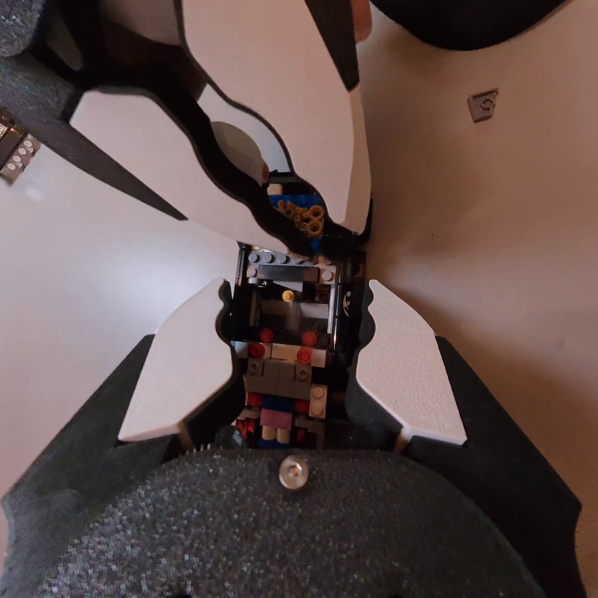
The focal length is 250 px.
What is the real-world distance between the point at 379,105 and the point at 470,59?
0.06 m

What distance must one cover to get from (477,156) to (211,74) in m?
0.15

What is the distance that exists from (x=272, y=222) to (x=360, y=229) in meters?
0.04

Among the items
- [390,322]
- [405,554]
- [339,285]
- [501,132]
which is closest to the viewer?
[405,554]

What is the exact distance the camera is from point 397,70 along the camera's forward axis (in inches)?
6.26

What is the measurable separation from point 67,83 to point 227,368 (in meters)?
0.09

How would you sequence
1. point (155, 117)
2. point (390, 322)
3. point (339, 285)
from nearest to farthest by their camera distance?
point (155, 117) < point (390, 322) < point (339, 285)

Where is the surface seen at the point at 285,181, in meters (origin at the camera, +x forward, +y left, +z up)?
(0.136, 0.007, 0.064)

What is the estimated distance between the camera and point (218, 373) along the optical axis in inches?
2.88

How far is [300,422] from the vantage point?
0.12 m

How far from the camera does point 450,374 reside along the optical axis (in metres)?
0.07

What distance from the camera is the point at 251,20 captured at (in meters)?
0.05

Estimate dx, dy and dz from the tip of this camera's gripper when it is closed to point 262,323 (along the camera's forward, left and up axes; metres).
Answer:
(0.001, 0.020, -0.024)

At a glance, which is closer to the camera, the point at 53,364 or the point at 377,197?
the point at 377,197

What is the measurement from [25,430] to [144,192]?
216 mm

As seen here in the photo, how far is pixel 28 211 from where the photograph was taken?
212mm

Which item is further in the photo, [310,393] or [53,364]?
[53,364]

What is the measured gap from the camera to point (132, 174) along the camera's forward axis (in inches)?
3.28

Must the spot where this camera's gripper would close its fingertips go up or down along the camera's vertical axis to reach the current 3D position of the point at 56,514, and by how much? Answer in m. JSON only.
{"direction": "down", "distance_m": 0.049}

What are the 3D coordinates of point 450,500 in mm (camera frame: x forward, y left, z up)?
(46, -28, -37)

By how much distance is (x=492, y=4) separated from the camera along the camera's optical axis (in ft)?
0.45

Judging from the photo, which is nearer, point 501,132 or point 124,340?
point 501,132

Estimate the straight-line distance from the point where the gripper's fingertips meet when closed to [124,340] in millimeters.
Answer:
131

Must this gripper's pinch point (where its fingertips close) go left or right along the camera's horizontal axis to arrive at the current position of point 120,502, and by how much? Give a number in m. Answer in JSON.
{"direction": "left", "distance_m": 0.031}

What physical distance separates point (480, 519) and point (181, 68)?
15.0cm

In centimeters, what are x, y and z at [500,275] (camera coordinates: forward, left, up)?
(13.1, -10.6, 1.2)

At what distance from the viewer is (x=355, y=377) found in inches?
2.89
